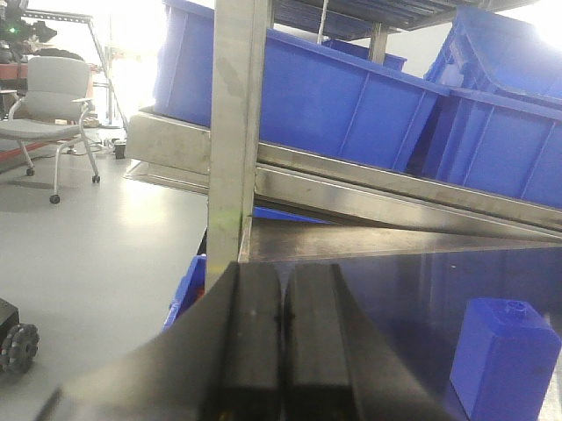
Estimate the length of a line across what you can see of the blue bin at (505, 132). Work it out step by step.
Actual size: about 14.6 cm
Edge pixels: (491, 191), (513, 99)
Apparent size = sqrt((513 - 491)^2 + (191 - 99)^2) = 95 px
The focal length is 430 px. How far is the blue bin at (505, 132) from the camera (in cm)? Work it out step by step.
Distance = focal length * actual size / apparent size = 430 * 14.6 / 95 = 66.1 cm
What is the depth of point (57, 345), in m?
1.36
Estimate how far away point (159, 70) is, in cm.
64.9
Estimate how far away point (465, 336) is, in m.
0.31
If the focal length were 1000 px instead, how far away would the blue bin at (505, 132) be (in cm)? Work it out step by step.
Distance = focal length * actual size / apparent size = 1000 * 14.6 / 95 = 153.7 cm
